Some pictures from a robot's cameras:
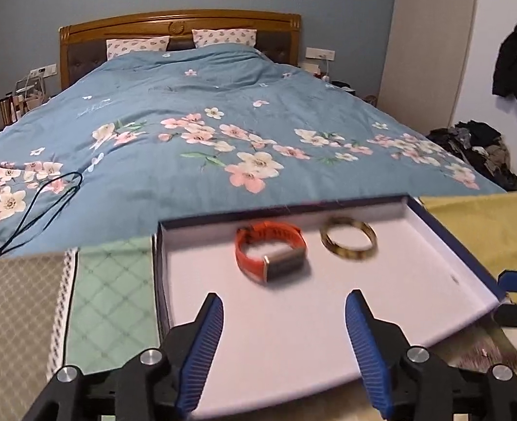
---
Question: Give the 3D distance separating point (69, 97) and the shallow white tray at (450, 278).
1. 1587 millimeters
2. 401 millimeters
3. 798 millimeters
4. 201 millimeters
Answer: 1. 1587 millimeters

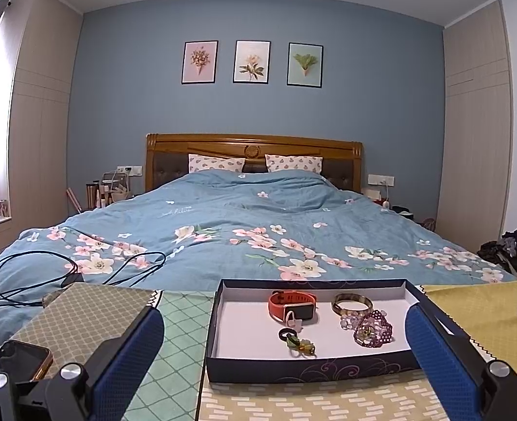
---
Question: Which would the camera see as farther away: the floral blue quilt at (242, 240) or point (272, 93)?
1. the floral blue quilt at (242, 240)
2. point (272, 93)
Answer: 2. point (272, 93)

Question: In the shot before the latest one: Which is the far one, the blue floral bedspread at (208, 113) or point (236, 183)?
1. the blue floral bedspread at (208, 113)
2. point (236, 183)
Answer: 1. the blue floral bedspread at (208, 113)

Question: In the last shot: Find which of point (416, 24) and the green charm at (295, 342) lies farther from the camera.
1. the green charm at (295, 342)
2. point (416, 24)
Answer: 2. point (416, 24)

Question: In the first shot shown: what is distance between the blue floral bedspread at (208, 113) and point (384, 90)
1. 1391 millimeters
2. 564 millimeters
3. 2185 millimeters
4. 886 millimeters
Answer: 3. 2185 millimeters

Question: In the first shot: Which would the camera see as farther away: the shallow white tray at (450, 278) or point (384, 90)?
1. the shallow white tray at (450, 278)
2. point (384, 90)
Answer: 2. point (384, 90)

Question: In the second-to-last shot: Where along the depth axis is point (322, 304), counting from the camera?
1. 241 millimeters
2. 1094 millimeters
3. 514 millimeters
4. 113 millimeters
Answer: 1. 241 millimeters

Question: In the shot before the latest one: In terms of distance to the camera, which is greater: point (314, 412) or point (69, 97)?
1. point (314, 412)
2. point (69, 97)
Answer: 2. point (69, 97)

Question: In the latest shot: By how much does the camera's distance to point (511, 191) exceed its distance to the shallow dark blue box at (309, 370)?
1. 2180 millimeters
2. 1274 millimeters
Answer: 2. 1274 millimeters

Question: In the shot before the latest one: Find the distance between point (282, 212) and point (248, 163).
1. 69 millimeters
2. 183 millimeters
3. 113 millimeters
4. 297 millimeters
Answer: 4. 297 millimeters

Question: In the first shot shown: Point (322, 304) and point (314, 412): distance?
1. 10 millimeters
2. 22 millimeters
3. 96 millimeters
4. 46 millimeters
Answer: 3. 96 millimeters

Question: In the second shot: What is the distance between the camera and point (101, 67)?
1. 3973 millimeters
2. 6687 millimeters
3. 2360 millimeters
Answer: 3. 2360 millimeters

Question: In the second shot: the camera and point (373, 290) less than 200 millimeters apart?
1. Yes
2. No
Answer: 2. No

